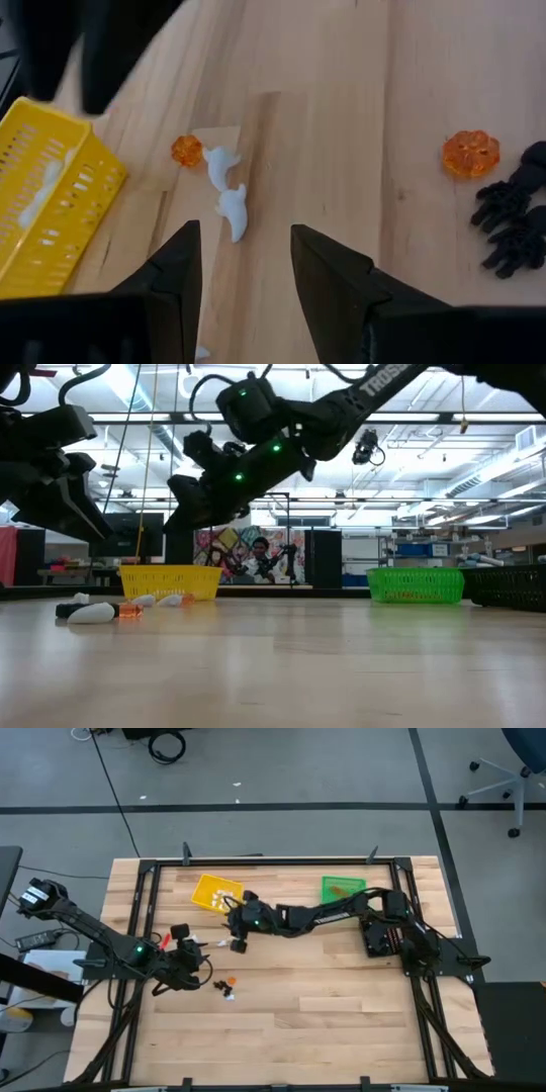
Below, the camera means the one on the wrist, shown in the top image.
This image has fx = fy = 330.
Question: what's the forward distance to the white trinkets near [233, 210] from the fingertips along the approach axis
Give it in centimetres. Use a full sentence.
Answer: Ignoring sideways offset, the white trinkets near [233, 210] is ahead of the fingertips along the gripper's axis by 8.2 cm.

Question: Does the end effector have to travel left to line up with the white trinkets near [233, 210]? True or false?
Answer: True.

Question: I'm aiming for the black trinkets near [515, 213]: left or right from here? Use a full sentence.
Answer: With the gripper as reference, the black trinkets near [515, 213] sits to the right.

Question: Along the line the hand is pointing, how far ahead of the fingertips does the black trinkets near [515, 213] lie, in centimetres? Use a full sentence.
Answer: To be level with the black trinkets near [515, 213], the gripper must still advance 3.1 cm.

